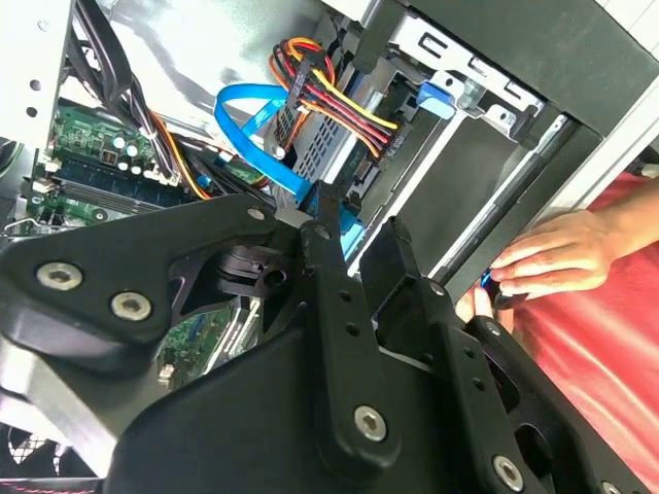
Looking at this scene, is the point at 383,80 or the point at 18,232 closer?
the point at 383,80

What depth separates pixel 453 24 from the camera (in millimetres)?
146

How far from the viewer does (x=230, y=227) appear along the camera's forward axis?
9.8 centimetres

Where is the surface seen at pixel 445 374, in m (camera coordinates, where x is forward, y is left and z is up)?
(0.085, -0.025, -0.027)

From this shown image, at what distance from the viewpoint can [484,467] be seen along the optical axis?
6.4 centimetres

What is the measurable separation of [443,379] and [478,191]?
17.6cm

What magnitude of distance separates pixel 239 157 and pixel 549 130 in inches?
7.35

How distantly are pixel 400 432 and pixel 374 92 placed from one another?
0.513 ft

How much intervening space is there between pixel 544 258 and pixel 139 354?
0.450 metres

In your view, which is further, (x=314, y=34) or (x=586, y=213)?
(x=586, y=213)

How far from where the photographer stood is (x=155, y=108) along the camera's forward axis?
30.4cm

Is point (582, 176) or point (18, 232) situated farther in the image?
point (582, 176)

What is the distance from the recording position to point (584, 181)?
18.09 inches

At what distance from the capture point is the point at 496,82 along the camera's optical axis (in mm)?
169

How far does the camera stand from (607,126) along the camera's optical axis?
0.189 metres

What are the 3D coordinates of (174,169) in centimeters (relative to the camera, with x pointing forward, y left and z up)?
(27.2, 10.2, 5.1)

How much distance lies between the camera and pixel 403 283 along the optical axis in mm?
130

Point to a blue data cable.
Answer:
(255, 125)
